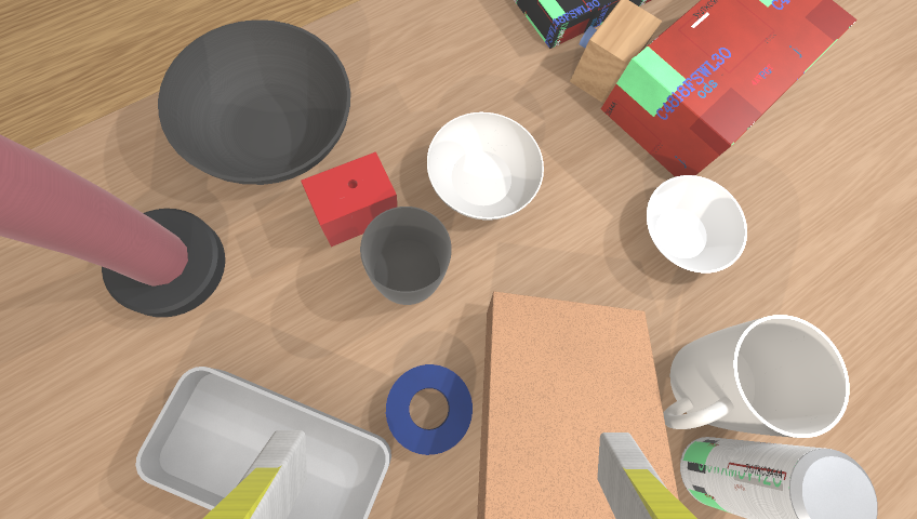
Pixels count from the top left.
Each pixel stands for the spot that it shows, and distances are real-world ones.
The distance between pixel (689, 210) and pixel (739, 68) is 12.9 cm.
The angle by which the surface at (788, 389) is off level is 87 deg.
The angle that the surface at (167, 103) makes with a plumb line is 15 deg.
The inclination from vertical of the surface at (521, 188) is 48 deg.
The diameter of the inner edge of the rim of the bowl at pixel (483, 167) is 10.1 cm.
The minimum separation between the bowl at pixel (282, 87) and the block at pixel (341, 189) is 1.0 cm.
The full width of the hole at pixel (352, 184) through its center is 0.8 cm.
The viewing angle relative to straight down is 17 deg.
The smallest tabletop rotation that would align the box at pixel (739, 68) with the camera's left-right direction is 44 deg.
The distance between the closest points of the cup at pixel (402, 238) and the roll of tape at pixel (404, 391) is 5.1 cm.
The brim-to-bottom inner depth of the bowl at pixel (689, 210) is 2.8 cm.
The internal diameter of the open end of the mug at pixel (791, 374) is 7.7 cm.
